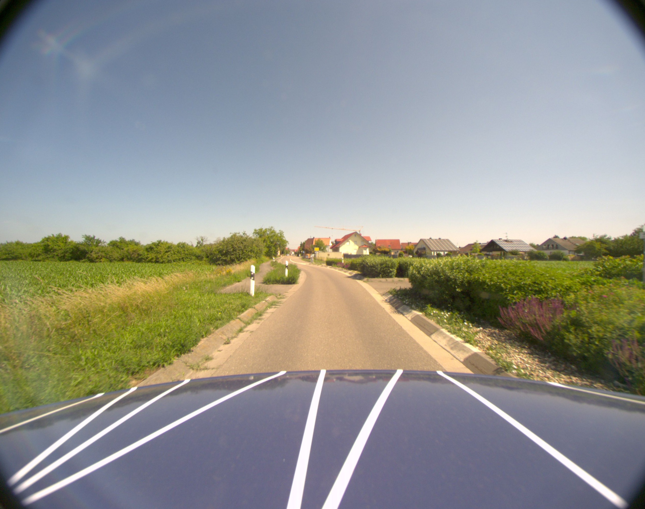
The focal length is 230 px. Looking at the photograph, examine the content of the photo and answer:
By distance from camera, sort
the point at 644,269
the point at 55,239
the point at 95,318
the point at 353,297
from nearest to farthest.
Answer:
the point at 95,318 → the point at 353,297 → the point at 644,269 → the point at 55,239

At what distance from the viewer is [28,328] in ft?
13.1

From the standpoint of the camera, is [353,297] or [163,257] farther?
[163,257]

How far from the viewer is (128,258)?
51.6 m

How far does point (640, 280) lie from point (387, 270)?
1131 centimetres

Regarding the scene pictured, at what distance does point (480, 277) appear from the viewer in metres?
5.18

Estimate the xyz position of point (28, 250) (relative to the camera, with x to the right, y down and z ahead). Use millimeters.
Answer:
(-82480, -1820, 63213)

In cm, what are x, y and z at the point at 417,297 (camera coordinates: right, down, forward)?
(286, 125, 694)

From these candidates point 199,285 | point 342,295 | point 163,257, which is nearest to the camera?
point 342,295

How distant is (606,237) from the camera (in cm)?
6832

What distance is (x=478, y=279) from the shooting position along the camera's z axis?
5.32 m

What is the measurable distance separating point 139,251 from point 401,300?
6296 cm

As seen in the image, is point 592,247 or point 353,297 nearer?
point 353,297

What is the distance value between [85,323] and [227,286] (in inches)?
329

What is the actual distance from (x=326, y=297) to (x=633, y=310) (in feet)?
23.4

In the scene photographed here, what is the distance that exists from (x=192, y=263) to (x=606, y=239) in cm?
11404

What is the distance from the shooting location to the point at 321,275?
59.9ft

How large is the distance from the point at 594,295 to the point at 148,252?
201 feet

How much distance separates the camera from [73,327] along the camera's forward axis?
438 cm

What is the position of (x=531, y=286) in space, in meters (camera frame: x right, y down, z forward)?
(4.05, 0.57, 4.41)

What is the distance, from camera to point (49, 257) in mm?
54196

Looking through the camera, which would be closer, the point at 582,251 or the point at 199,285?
the point at 199,285

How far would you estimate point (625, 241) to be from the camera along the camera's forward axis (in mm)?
62787
